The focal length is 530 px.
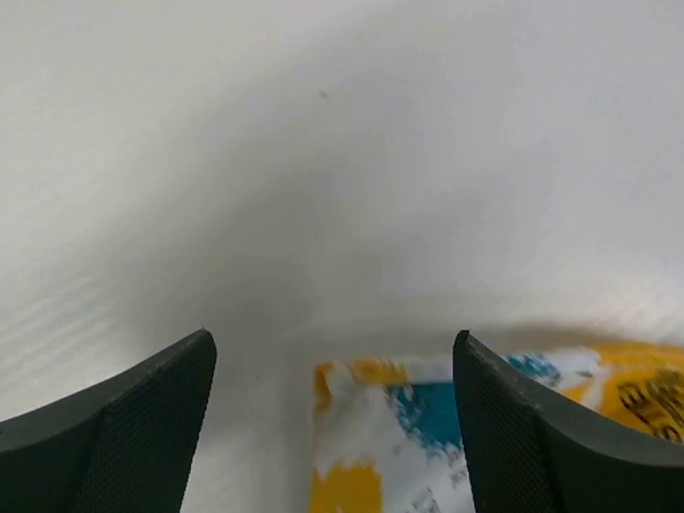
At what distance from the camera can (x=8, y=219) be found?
6.77 inches

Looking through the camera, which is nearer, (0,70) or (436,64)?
(0,70)

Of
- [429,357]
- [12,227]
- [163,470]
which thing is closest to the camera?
[163,470]

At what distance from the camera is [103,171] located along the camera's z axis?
0.587 feet

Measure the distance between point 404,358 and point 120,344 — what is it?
10.0 centimetres

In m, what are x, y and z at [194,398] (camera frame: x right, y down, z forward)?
(-0.037, 0.036, 0.132)

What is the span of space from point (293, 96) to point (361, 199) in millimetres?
45

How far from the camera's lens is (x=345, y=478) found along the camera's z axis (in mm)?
180

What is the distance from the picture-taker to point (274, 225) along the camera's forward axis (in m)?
0.19

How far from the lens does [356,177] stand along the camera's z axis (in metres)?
0.20

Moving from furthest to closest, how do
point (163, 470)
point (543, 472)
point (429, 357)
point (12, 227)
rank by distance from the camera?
point (429, 357)
point (12, 227)
point (163, 470)
point (543, 472)

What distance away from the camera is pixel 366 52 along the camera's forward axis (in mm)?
200

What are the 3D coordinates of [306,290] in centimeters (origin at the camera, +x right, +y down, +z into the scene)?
(-1.3, 1.2, 19.1)

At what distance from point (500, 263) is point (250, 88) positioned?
0.12 meters

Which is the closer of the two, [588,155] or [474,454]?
[474,454]

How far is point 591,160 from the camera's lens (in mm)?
218

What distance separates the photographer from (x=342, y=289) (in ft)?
0.64

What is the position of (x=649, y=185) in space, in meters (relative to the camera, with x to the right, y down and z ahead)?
(0.133, -0.031, 0.224)

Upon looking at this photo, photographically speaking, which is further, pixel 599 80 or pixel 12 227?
pixel 599 80

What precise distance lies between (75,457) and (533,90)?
0.674 feet

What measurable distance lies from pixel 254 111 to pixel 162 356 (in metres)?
0.10

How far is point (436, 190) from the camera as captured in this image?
8.00 inches

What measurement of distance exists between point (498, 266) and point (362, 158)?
0.225ft
